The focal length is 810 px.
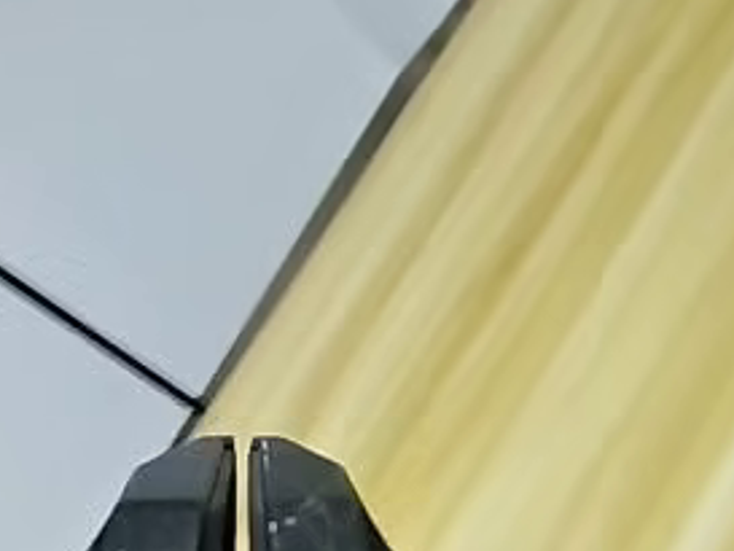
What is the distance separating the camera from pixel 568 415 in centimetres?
47.8

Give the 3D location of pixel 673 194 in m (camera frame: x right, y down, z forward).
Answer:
(0.187, -0.046, 0.549)

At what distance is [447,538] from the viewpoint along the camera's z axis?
0.478 metres

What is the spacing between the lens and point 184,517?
69 millimetres

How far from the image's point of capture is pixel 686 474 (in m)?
0.394

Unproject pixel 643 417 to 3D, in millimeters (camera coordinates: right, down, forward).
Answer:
(143, 75, 438)

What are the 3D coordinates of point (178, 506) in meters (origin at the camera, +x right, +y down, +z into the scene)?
(-0.017, 0.021, 0.071)

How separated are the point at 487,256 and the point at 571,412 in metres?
0.209

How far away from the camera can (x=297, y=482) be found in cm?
8.0

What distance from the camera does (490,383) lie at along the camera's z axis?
1.810 ft

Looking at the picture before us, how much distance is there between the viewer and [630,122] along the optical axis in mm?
642

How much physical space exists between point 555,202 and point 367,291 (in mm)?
211

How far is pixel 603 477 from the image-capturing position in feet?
1.401

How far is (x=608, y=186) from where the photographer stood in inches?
23.86
